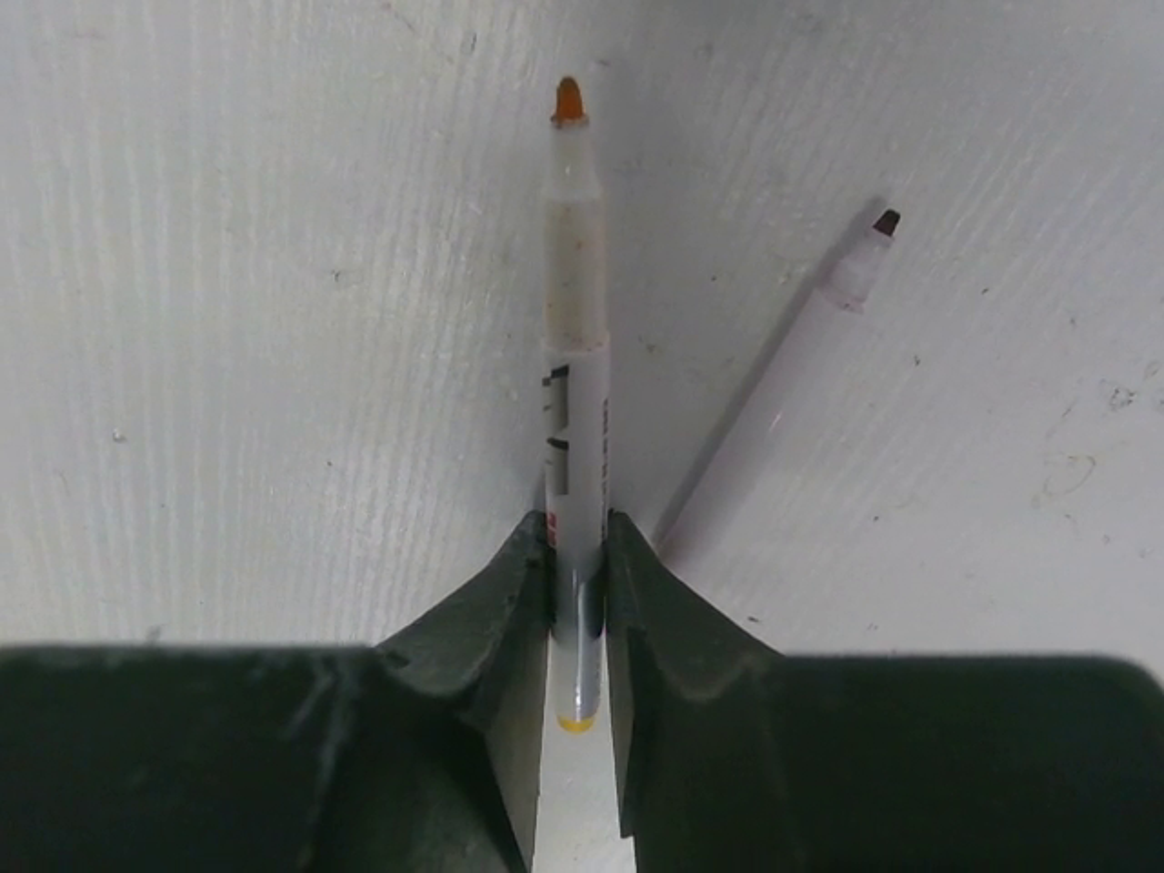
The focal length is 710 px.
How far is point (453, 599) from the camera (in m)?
0.096
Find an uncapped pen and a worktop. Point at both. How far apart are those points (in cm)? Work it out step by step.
Uncapped pen: at (579, 382), depth ≈ 11.6 cm
Worktop: at (219, 364), depth ≈ 13.2 cm
Difference across the image ≈ 6.8 cm
Depth difference = 13.2 − 11.6 = 1.6 cm
Distance = √(difference across the image² + depth difference²) = √(6.8² + 1.6²) = 7.0 cm
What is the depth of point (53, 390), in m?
0.136
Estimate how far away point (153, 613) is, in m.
0.172
